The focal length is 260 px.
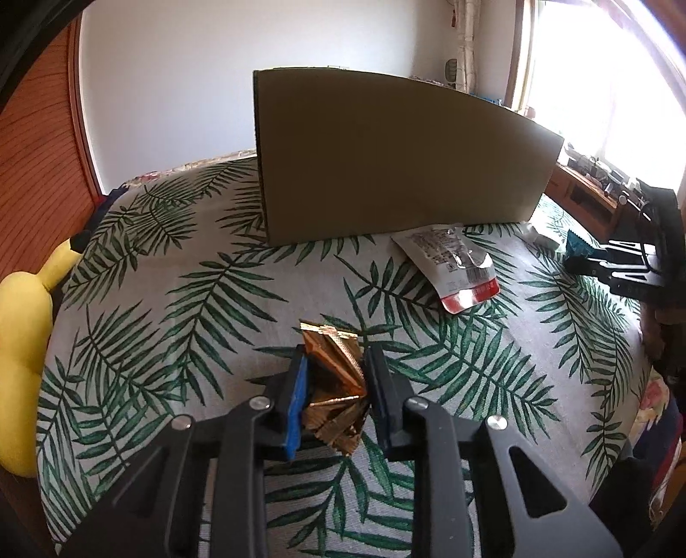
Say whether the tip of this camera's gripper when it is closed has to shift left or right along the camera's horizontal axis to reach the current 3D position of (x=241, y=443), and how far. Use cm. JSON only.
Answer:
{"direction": "left", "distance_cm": 2.7}

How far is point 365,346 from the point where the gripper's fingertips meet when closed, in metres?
0.014

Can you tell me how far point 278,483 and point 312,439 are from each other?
0.085 feet

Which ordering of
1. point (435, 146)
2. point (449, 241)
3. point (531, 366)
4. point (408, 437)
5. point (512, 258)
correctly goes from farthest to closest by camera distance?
1. point (512, 258)
2. point (449, 241)
3. point (435, 146)
4. point (531, 366)
5. point (408, 437)

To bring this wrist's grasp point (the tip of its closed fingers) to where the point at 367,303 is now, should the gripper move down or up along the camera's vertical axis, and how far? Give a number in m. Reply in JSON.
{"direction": "up", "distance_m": 0.024}

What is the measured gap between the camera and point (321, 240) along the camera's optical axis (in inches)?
7.64

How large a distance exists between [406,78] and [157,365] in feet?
0.695

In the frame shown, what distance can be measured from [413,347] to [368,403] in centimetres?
5.2

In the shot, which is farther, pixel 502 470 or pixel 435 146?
pixel 435 146

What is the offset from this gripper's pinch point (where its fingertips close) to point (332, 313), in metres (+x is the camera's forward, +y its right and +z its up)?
(0.019, -0.005, 0.019)

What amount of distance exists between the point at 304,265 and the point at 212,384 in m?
0.096

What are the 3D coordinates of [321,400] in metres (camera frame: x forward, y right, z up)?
(0.095, -0.008, -0.044)

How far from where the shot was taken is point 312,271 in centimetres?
17.1

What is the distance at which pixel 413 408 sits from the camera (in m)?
0.074

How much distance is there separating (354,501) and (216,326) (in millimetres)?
114

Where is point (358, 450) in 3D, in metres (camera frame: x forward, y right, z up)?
(0.098, 0.008, -0.071)

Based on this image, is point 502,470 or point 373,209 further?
point 373,209

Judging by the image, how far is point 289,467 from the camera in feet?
0.295

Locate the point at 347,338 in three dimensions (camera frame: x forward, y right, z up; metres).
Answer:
(0.118, 0.003, -0.024)

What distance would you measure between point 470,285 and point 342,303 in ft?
0.290

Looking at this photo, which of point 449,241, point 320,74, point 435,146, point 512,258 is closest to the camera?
point 320,74

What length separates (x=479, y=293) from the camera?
0.544 ft

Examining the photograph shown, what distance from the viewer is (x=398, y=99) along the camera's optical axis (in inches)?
4.84

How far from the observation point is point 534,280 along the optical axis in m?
0.187

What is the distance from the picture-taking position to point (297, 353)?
108 millimetres

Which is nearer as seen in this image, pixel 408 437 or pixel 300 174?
pixel 408 437

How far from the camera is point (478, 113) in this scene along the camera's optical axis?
139mm
